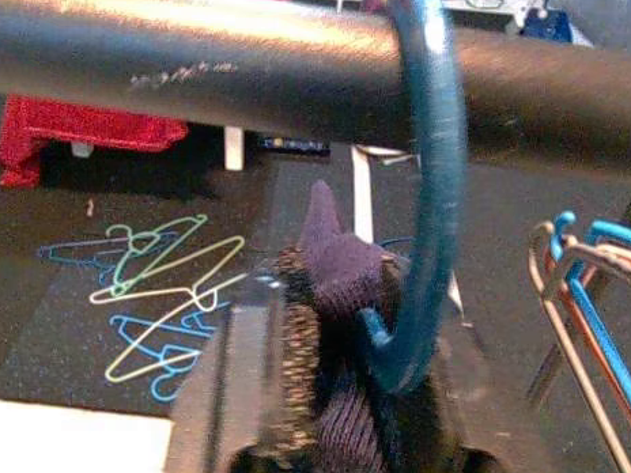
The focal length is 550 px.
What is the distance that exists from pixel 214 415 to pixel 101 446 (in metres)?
0.941

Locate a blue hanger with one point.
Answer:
(431, 161)

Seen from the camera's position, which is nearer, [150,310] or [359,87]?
[359,87]

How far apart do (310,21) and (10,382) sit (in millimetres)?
1038

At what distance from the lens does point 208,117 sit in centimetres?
10.3

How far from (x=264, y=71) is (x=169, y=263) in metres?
1.140

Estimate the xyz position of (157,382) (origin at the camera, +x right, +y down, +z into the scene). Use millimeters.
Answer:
(-278, 256, 972)

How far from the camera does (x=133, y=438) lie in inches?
35.61

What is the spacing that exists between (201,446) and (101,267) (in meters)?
1.181

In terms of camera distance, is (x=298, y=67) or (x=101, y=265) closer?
(x=298, y=67)

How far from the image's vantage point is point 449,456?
2.68 inches

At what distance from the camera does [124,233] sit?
124.7cm

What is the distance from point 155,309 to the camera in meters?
1.091

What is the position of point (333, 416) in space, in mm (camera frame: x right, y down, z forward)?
(3, 28, 90)

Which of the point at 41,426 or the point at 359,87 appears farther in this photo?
the point at 41,426

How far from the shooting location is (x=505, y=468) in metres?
0.068

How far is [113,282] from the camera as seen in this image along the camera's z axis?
113.2 centimetres

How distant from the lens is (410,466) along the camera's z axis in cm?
7.3
